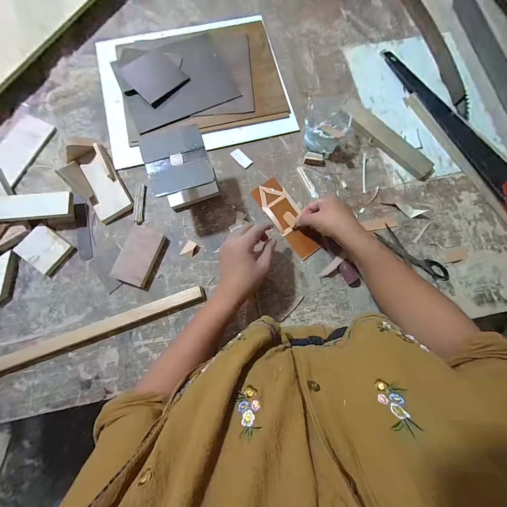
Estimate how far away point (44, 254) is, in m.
0.415
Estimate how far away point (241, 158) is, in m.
0.483
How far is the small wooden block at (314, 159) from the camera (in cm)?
47.7
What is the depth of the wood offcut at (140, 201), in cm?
45.4
